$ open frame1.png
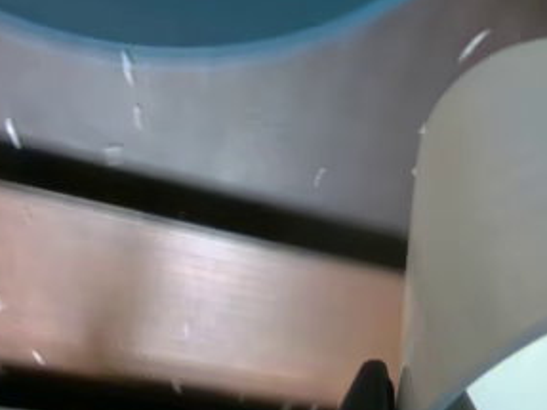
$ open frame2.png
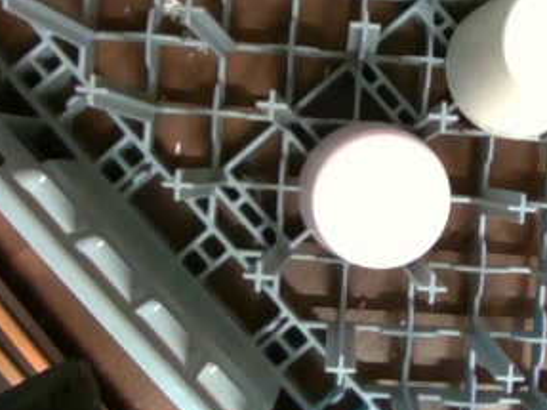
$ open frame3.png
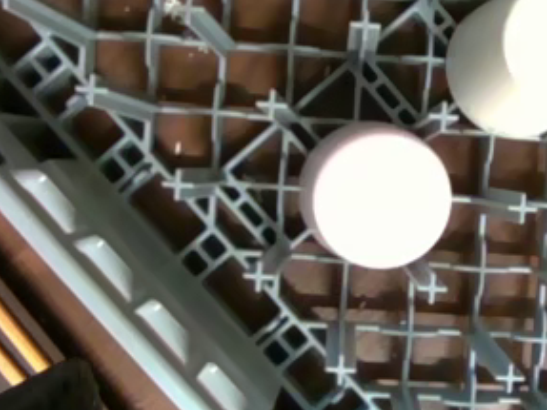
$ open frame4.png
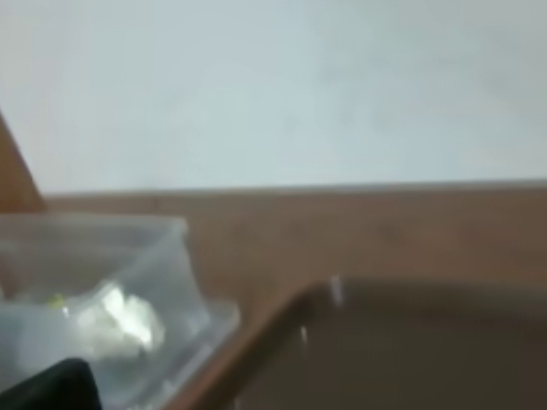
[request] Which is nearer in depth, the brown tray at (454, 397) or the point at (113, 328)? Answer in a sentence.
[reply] Looking at the brown tray at (454, 397) and the point at (113, 328), what sits nearer the lens is the brown tray at (454, 397).
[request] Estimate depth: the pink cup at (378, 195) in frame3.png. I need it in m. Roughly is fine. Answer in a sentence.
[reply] The distance between the lens and the pink cup at (378, 195) in frame3.png is 0.25 m.
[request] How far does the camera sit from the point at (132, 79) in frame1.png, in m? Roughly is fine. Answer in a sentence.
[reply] The point at (132, 79) in frame1.png has a depth from the camera of 0.23 m.
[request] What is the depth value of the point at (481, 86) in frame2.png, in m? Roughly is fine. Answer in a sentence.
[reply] Measured from the camera, the point at (481, 86) in frame2.png is 0.27 m away.
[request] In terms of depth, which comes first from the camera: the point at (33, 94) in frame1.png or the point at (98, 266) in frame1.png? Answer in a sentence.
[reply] Between the point at (33, 94) in frame1.png and the point at (98, 266) in frame1.png, the one closer to the camera is the point at (33, 94) in frame1.png.
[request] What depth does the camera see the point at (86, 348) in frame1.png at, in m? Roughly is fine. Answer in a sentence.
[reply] The picture puts the point at (86, 348) in frame1.png at a depth of 0.31 m.
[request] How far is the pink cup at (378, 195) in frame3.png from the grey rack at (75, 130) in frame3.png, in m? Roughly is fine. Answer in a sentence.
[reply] The segment joining the pink cup at (378, 195) in frame3.png and the grey rack at (75, 130) in frame3.png has a length of 0.19 m.
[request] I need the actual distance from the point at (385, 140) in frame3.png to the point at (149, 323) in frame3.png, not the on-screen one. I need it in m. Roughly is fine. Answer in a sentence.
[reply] The Euclidean distance from the point at (385, 140) in frame3.png to the point at (149, 323) in frame3.png measures 0.13 m.
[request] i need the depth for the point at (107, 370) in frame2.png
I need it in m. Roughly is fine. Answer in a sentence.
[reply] From the look of it, the point at (107, 370) in frame2.png is 0.38 m from the camera.
